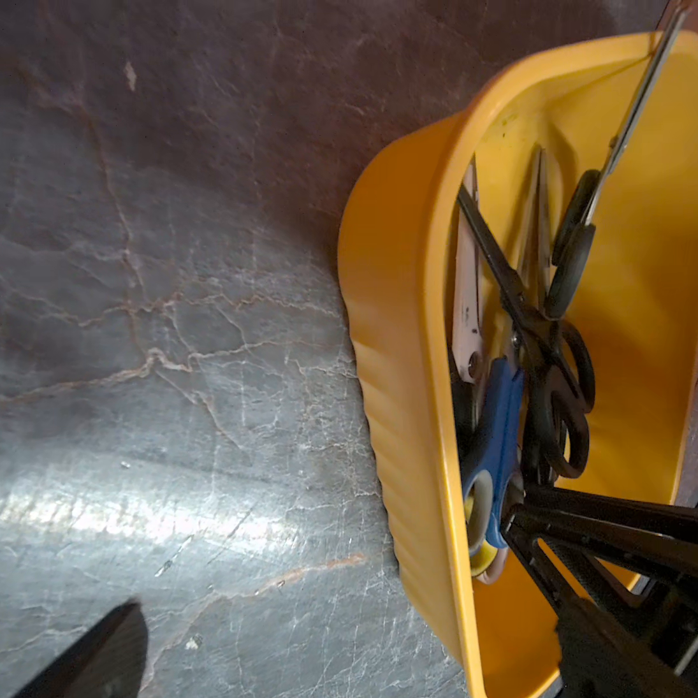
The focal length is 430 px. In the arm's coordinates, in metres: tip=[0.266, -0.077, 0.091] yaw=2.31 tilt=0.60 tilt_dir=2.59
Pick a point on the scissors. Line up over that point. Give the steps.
Scissors: pixel (575, 240)
Spot straight below the gripper: (232, 465)
Gap right in the image ≈ 0.154 m
Gap up in the image ≈ 0.073 m
Image right, in the arm's axes = (cos(yaw), sin(yaw)) = (cos(2.31), sin(2.31)) = (-0.674, 0.739)
Image up, in the arm's axes = (-sin(yaw), cos(yaw)) = (-0.739, -0.674)
Move = gap right × image right + gap up × image up = 0.154 × (-0.674, 0.739) + 0.073 × (-0.739, -0.674) = (-0.158, 0.065) m
Goal = tip + move = (0.266, -0.077) + (-0.158, 0.065) = (0.108, -0.012) m
Distance to move = √((-0.158)² + 0.065²) = 0.171 m
Lined up already (within 0.02 m)? 0.171 ≥ 0.02, so no
